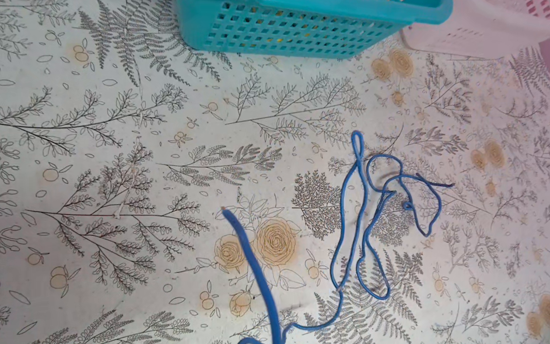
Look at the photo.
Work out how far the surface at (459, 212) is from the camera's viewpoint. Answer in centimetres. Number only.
37.5
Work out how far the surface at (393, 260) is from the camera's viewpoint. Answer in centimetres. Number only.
31.5
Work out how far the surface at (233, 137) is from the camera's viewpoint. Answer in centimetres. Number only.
28.7
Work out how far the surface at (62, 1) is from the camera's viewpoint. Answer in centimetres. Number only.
26.5
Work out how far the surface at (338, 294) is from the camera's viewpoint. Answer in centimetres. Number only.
27.9
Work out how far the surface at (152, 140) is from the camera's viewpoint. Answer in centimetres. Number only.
25.7
